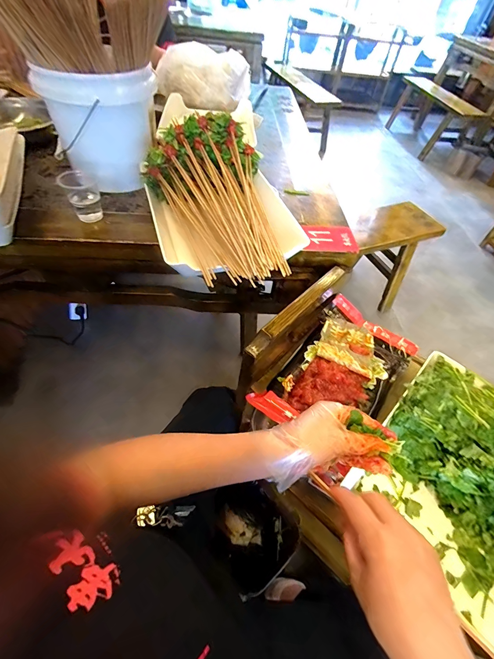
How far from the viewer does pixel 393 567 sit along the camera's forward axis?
0.221 m

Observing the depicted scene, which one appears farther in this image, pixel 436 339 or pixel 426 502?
pixel 436 339

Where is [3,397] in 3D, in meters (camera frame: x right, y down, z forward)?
(-1.045, 0.293, 1.288)

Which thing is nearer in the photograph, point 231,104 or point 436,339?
point 231,104

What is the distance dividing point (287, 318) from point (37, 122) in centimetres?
95.9

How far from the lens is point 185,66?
908 mm

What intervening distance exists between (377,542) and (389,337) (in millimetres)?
419

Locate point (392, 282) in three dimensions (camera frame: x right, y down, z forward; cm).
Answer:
(67.7, -22.0, 139.9)

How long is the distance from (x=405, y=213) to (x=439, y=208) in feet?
3.617

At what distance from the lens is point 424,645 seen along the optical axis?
205 millimetres

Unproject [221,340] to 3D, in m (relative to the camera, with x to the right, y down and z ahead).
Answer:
(-0.106, 0.045, 1.258)

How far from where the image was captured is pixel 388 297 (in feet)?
4.696

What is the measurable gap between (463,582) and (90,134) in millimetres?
925

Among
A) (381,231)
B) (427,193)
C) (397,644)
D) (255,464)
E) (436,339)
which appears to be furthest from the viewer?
(427,193)

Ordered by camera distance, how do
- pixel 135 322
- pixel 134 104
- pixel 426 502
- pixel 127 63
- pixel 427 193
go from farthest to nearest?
pixel 427 193
pixel 135 322
pixel 134 104
pixel 127 63
pixel 426 502

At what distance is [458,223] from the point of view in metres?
2.010

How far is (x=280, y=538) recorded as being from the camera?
734 millimetres

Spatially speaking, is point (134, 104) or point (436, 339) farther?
point (436, 339)

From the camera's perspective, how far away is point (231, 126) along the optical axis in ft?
1.795

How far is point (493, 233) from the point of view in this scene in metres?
1.812

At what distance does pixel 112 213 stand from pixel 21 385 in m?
1.105

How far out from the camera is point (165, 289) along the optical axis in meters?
0.679

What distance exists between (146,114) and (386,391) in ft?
2.310
